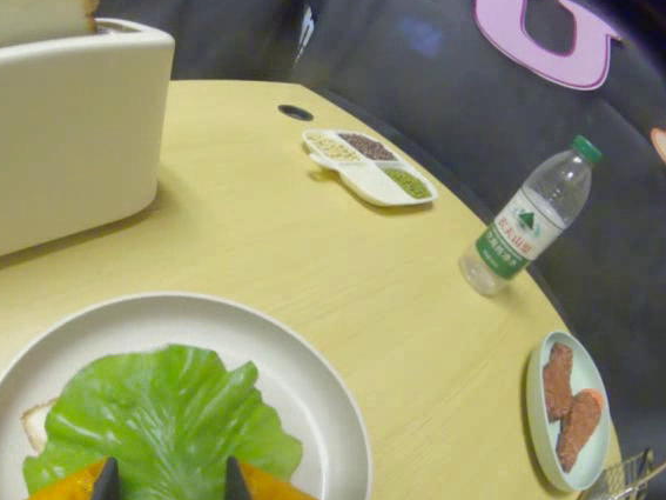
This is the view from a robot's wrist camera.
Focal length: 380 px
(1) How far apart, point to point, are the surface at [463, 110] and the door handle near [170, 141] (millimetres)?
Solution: not in frame
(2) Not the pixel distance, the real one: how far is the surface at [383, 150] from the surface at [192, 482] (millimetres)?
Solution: approximately 508 mm
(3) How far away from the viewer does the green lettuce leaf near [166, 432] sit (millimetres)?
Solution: approximately 124 mm
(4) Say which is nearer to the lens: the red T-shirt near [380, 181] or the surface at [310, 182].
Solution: not in view
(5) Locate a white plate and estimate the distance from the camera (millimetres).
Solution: [324, 399], 204 mm
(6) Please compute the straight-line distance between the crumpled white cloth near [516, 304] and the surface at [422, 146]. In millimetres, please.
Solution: no crumpled white cloth in this image
